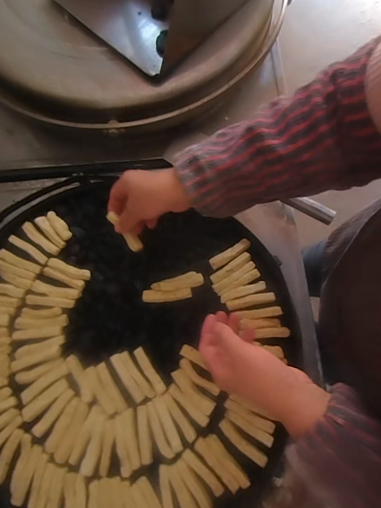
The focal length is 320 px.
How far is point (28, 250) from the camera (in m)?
0.512
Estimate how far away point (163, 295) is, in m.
0.489
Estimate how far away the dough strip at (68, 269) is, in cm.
51.0
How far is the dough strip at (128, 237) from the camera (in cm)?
46.9
